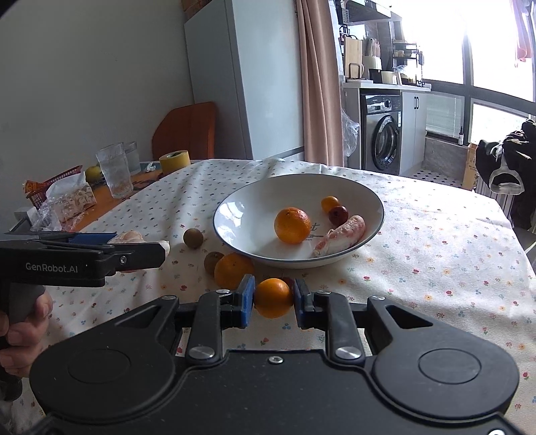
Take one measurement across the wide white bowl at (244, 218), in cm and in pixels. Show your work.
True size ≈ 19.2 cm
Edges: (213, 221), (383, 221)
Size in the image = 383 − 213 = 170 px
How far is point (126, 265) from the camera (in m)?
0.141
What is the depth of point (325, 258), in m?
0.213
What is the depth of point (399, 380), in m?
0.043
